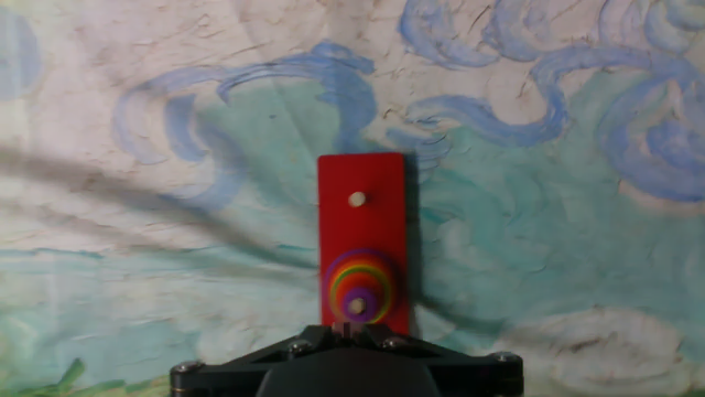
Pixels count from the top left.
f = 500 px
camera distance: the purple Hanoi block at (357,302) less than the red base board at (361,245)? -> Yes
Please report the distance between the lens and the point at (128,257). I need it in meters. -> 0.351
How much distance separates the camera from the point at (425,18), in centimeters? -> 33.7
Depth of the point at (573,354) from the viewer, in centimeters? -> 33.2
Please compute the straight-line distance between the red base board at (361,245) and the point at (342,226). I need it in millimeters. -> 18
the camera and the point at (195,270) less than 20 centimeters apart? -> No
